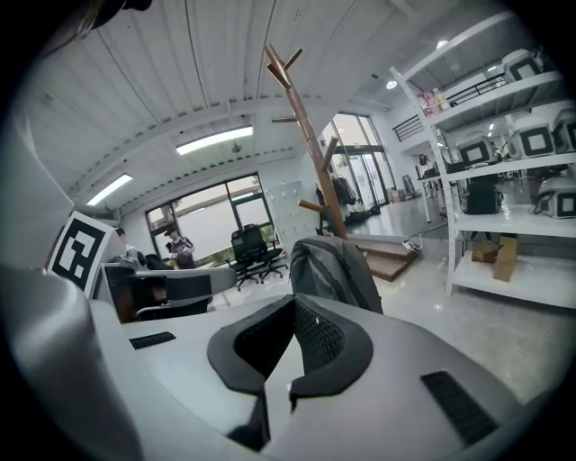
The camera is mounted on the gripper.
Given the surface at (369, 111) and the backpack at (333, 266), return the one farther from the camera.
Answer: It's the surface at (369, 111).
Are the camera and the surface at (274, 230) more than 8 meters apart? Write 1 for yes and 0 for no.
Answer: 0
